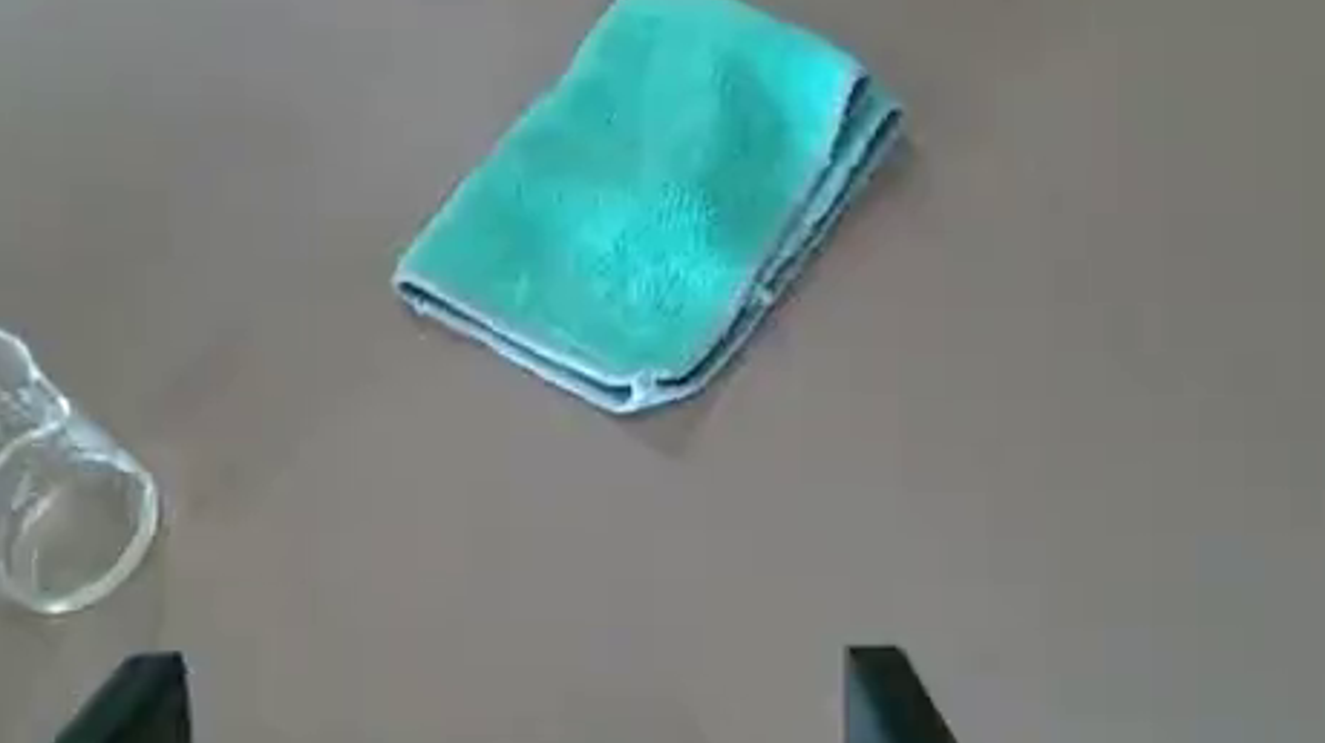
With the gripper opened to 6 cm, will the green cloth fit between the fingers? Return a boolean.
False
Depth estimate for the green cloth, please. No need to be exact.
Around 36 cm
